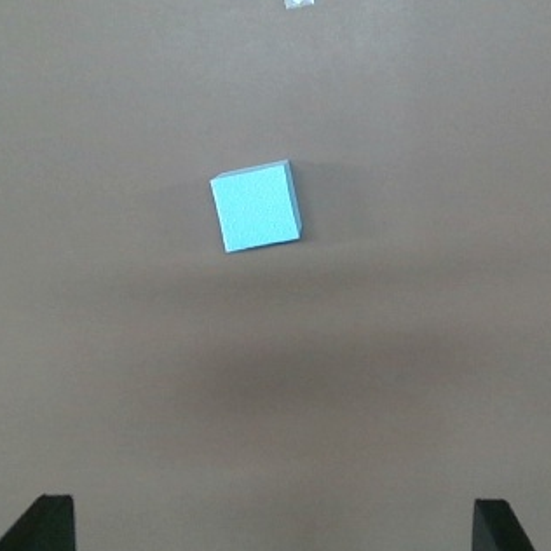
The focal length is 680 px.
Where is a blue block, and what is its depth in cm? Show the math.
Location: (257, 204)
Edges: (249, 167), (264, 244)
Size in the image = sqrt((264 - 249)^2 + (244 - 167)^2) = 78 px
Actual size ≈ 6.5 cm
Depth = focal length * actual size / size in the image = 680 * 6.5 / 78 = 56.7 cm
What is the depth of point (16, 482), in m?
0.663
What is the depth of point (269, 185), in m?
0.551
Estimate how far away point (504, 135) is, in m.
0.575
